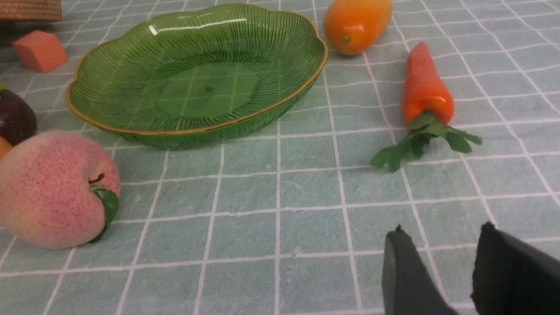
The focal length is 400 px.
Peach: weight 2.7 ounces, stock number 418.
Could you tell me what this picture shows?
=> An empty green oval tray sits among a peach, a carrot with leafy greens and a few other items, with dark gripper fingers at the bottom edge.
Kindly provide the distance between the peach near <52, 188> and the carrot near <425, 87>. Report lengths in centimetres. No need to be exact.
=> 27cm
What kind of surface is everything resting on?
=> A pale grey surface with grid lines
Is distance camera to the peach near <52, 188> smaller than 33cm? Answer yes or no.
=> Yes
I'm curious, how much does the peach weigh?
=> The peach weighs 2.7 ounces.
